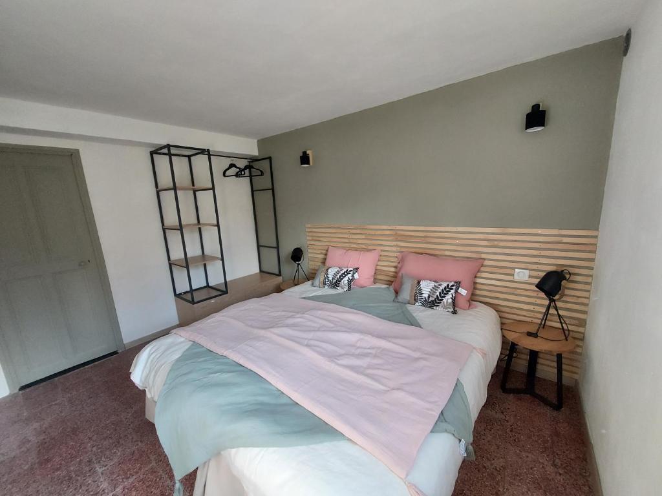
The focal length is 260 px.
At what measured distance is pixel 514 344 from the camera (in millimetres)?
1954

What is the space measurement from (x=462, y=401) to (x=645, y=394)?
0.62 metres

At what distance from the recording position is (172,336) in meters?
1.85

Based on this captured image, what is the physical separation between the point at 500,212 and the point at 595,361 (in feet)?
3.74

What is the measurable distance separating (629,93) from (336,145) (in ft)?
7.29

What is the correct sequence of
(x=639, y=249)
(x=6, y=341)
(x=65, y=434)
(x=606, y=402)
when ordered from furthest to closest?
(x=6, y=341) → (x=65, y=434) → (x=606, y=402) → (x=639, y=249)

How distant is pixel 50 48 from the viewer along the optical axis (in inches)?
55.9

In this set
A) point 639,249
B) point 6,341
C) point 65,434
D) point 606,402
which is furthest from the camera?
point 6,341

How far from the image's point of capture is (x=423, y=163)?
8.00 feet

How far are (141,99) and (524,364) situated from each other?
12.7ft

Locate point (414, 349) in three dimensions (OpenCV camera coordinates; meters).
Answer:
(0.49, 0.60, 1.55)

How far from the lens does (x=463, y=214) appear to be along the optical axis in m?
2.29

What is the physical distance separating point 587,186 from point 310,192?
8.32 ft

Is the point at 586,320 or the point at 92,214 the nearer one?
the point at 586,320

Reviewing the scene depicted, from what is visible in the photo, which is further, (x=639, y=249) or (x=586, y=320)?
(x=586, y=320)

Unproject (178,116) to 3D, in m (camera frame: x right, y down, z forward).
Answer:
(-1.52, -1.31, 2.62)

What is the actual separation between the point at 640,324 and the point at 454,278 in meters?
1.18

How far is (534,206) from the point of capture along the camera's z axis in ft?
6.52

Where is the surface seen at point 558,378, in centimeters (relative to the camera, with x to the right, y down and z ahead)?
(156, 89, 180)

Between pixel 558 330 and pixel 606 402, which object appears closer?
pixel 606 402

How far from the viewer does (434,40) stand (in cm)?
156

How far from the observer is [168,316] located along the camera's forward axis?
10.8 feet

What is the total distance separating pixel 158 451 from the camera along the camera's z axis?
1.66 meters
